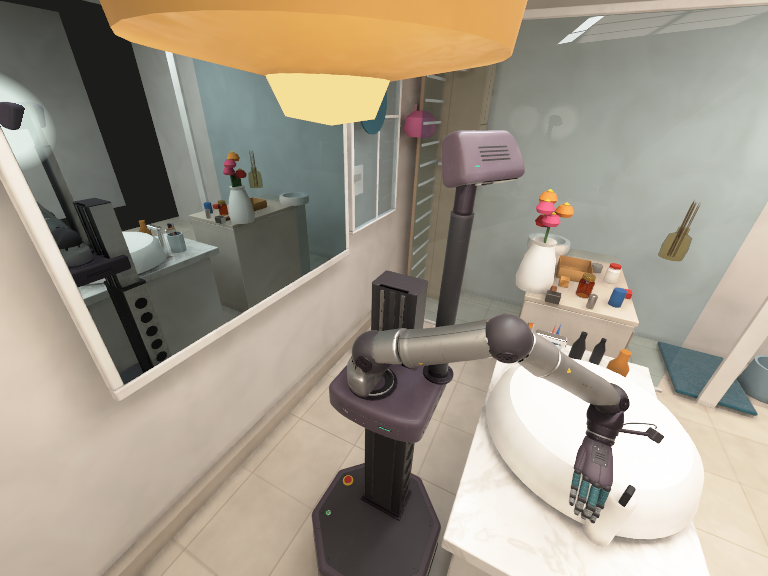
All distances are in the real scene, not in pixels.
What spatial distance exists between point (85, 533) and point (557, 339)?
190.5 cm

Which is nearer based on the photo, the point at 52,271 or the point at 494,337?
the point at 494,337

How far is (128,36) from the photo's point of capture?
32.5cm

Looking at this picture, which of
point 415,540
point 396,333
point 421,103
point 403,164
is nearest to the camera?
point 396,333

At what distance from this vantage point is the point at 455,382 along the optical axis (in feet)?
7.95

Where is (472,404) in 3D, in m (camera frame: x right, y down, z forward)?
(0.604, 0.795, 2.249)

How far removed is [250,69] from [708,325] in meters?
3.72

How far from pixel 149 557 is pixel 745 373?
12.648ft

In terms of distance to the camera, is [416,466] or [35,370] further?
[416,466]

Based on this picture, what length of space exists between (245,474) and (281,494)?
243 mm

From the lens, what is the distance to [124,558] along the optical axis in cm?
135.8

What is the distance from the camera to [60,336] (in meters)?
1.00

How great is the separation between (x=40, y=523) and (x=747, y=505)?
310.9 centimetres

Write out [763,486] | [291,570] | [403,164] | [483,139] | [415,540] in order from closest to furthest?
1. [483,139]
2. [415,540]
3. [291,570]
4. [763,486]
5. [403,164]

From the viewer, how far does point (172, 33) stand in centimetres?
28.1

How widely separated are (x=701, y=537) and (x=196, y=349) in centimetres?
247.6

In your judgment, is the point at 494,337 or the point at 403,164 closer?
the point at 494,337

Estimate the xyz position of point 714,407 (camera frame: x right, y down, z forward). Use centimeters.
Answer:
(228.7, 82.7, 228.0)

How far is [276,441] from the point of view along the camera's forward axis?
195.7 cm

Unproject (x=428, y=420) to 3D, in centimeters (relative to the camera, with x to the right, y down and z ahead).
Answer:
(11.6, 34.5, 85.9)

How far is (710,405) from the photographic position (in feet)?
7.49

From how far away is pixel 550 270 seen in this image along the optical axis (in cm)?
176.7

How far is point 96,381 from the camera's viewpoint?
112.1 cm
